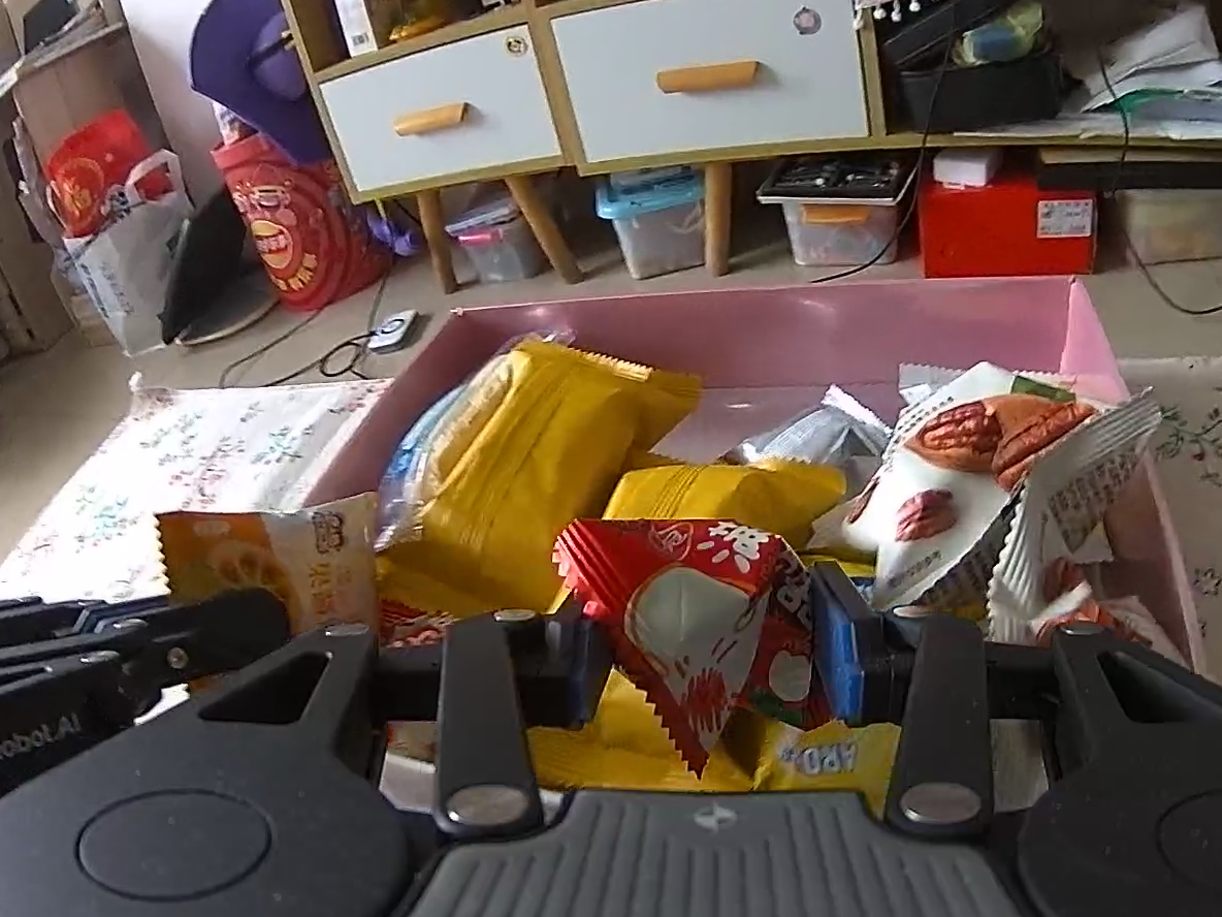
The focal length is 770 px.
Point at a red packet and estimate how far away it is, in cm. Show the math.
Pixel: (704, 605)
Opposite edges: (624, 671), (793, 554)
Apparent size = sqrt((793 - 624)^2 + (671 - 554)^2) = 206 px
True size: about 3.3 cm
Depth = focal length * true size / apparent size = 770 * 3.3 / 206 = 12.3 cm
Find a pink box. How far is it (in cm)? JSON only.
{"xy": [767, 349], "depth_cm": 28.8}
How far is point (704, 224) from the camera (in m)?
1.039
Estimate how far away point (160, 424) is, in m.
0.392
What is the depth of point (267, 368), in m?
1.131
